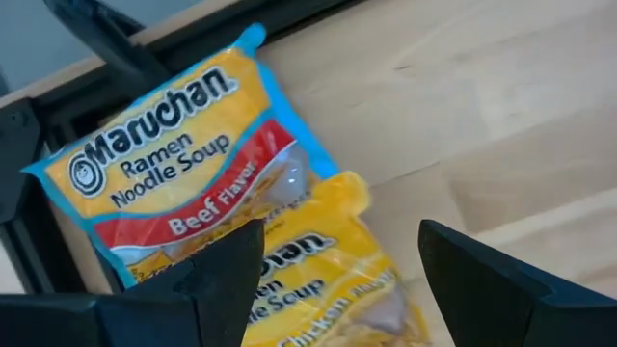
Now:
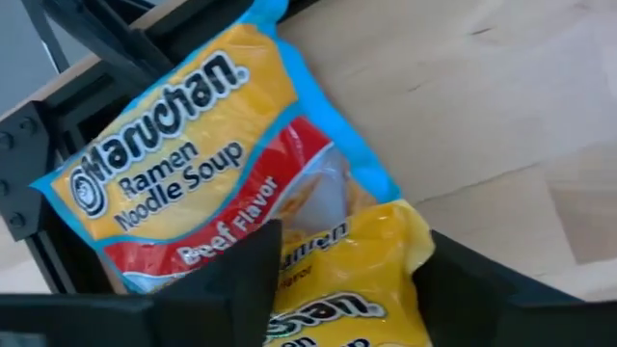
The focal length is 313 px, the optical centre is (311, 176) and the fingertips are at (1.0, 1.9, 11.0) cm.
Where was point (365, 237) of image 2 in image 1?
[323, 197]
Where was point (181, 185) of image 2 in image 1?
[176, 168]
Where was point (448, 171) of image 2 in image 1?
[378, 166]
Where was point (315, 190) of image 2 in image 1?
[283, 173]
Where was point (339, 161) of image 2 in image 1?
[301, 154]
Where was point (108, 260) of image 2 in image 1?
[96, 238]
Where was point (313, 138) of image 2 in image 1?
[282, 135]
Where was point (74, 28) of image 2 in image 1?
[85, 36]
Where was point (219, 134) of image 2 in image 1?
[211, 128]
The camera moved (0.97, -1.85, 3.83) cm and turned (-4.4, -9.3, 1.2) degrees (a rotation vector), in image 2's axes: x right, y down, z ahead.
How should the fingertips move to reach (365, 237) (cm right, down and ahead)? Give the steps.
Same point in image 1: (323, 197)
Lens distortion: small
Without the rotation = (323, 197) rotated by (4.4, 9.3, -1.2) degrees = (375, 172)
Shift in y = 172 - 237 = -65 px
Pixels from centre = 172 - 176 = -4 px
Depth = (focal length * move down - pixels from centre * move ahead) / shift = (313 * (-1.85) - (-4) * 3.83) / (-65) = (-579.05 - (-15.32)) / (-65) = -563.73 / (-65) = 8.7 cm
Right of the camera = (x - centre x) * depth / focal length = (365 - 311) * 8.7 / 313 = 1.5 cm
Down from the camera = (y - centre y) * depth / focal length = (237 - 176) * 8.7 / 313 = 1.7 cm
Offset = (right, down, depth) - fingertips = (1.5, 1.7, 8.7) - (1.0, 1.9, 11.0) = (0.5, -0.2, -2.3) cm
Between the fingers? yes
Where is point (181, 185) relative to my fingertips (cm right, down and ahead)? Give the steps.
Same point in image 1: (176, 168)
Lens distortion: small
Without the rotation = (176, 168) rotated by (4.4, 9.3, -1.2) degrees = (232, 147)
Shift in x = 232 - 181 = 51 px
Pixels from centre = 232 - 311 = -79 px
Depth = (focal length * move right - pixels from centre * move ahead) / shift = (313 * 0.97 - (-79) * 3.83) / 51 = (303.61 - (-302.57)) / 51 = 606.18 / 51 = 11.9 cm
Right of the camera = (x - centre x) * depth / focal length = (181 - 311) * 11.9 / 313 = -4.9 cm
Down from the camera = (y - centre y) * depth / focal length = (185 - 176) * 11.9 / 313 = 0.3 cm
Offset = (right, down, depth) - fingertips = (-4.9, 0.3, 11.9) - (1.0, 1.9, 11.0) = (-5.9, -1.6, 0.9) cm
Between the fingers? no
